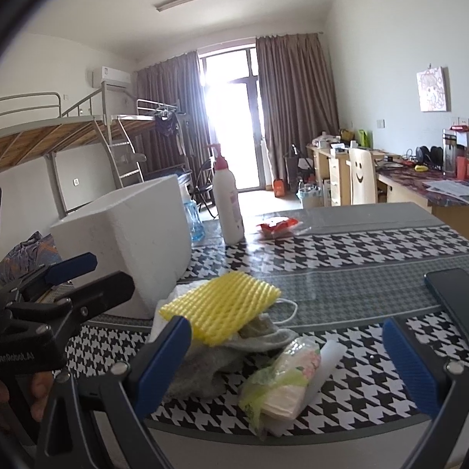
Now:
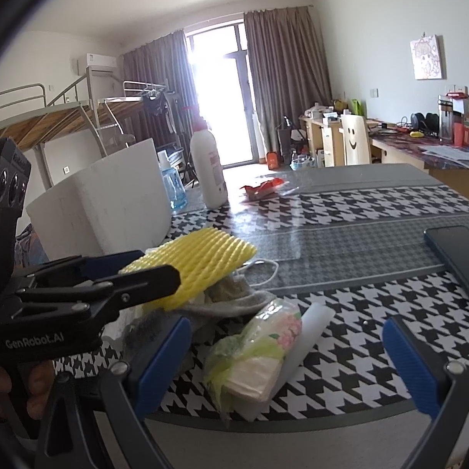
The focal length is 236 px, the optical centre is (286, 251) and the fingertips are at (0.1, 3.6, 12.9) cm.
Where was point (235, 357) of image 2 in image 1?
[270, 385]
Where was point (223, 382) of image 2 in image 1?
[262, 405]
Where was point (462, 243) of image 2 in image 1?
[457, 285]
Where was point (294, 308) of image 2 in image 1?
[314, 345]
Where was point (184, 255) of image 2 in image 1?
[220, 297]
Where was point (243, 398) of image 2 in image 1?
[276, 418]
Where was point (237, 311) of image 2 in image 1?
[267, 346]
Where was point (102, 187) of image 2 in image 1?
[132, 223]
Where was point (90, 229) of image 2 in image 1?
[121, 260]
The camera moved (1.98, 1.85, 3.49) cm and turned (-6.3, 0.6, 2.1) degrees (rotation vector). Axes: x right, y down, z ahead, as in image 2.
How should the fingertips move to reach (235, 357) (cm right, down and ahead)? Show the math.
Same point in image 1: (270, 385)
Lens distortion: significant, but it mostly cancels in the depth
Without the rotation = (270, 385) rotated by (6.3, -0.6, -2.1) degrees = (273, 353)
Shift in x = 273 - 235 = 38 px
Pixels from centre = 273 - 286 = -13 px
Depth = (focal length * move right - pixels from centre * move ahead) / shift = (236 * 1.98 - (-13) * 3.49) / 38 = (467.28 - (-45.37)) / 38 = 512.65 / 38 = 13.5 cm
Right of the camera ≈ -3.2 cm
Down from the camera ≈ 6.7 cm
Offset = (right, down, depth) - fingertips = (-3.2, 6.7, 13.5) - (0.1, 3.6, 12.9) = (-3.3, 3.1, 0.6) cm
Would the fingertips close on that exact spot? no
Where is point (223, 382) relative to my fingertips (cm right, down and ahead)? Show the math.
Same point in image 1: (262, 405)
Lens distortion: too large to triangulate
Depth by eye ≈ 11.3 cm
Right of the camera ≈ -3.5 cm
Down from the camera ≈ 7.3 cm
Offset = (right, down, depth) - fingertips = (-3.5, 7.3, 11.3) - (0.1, 3.6, 12.9) = (-3.6, 3.7, -1.6) cm
Would the fingertips close on that exact spot? no
